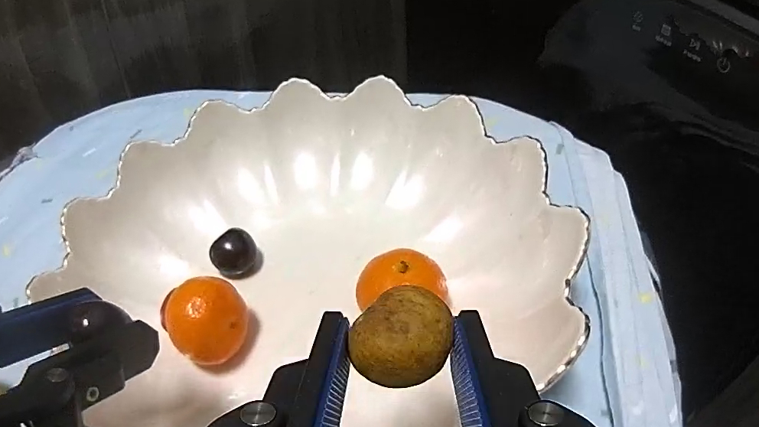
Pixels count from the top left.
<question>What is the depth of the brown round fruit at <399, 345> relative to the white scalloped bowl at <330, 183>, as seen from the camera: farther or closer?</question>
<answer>Closer</answer>
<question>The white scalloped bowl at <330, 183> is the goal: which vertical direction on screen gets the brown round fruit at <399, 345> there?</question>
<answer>Up</answer>
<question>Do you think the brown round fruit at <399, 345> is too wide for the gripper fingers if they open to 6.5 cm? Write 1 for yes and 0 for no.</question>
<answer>0</answer>
